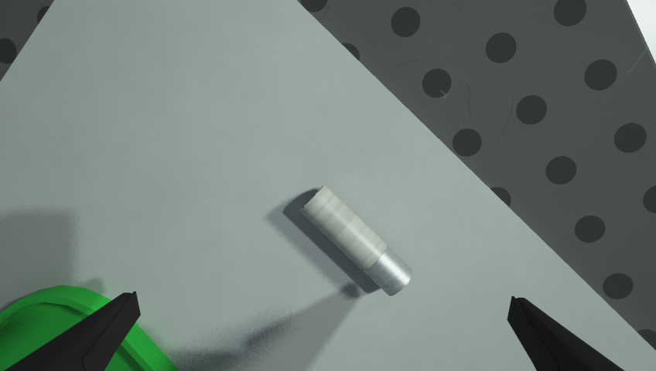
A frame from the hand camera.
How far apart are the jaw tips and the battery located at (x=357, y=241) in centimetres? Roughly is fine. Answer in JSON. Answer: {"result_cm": 5}
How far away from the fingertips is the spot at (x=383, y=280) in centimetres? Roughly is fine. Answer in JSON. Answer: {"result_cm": 5}
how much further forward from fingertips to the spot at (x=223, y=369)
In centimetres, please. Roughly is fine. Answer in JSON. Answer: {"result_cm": 5}
